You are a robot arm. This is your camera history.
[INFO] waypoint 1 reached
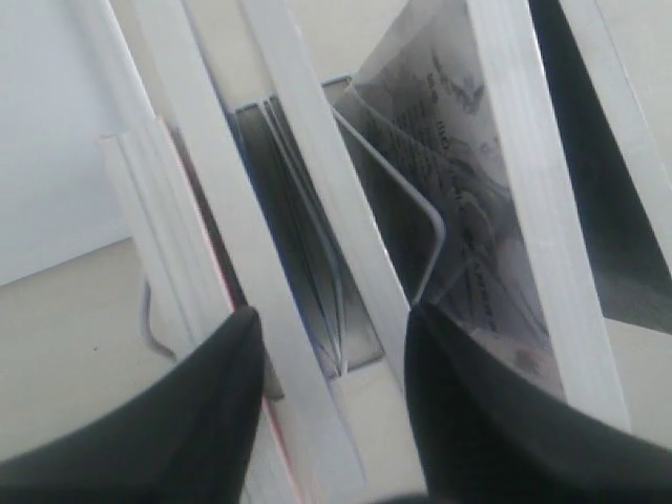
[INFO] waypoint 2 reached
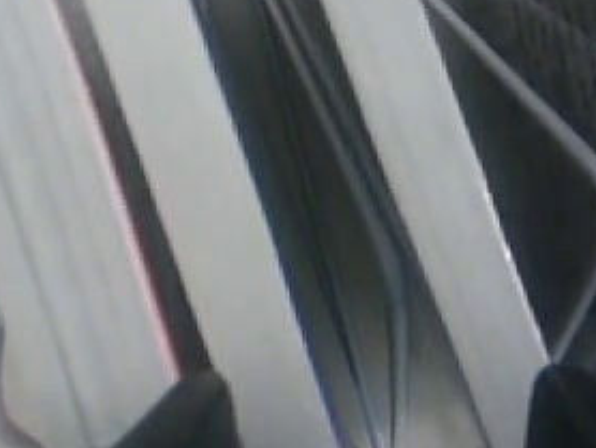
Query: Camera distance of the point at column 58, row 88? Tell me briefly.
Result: 12.3 centimeters.
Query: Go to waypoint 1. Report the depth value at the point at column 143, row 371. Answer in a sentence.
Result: The camera is 33.3 centimeters from the point at column 143, row 371.
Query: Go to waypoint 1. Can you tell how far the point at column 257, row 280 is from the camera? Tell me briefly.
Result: 12.5 centimeters, roughly.
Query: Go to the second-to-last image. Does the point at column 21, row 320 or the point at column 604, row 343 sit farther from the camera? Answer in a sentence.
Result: The more distant is the point at column 21, row 320.
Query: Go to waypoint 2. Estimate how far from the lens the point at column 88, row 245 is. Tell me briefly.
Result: Close to 12.3 centimeters.
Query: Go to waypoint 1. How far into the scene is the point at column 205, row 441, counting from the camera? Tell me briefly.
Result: Looks like 6.9 centimeters.
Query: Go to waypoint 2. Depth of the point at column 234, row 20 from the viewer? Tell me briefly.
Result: Close to 33.5 centimeters.
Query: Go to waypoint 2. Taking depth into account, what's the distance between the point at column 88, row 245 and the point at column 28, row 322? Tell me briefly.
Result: Straight line: 1.1 centimeters.
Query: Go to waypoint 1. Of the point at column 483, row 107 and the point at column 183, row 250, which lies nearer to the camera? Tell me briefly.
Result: the point at column 183, row 250
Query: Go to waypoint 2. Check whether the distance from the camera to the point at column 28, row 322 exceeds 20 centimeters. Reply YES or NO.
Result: NO
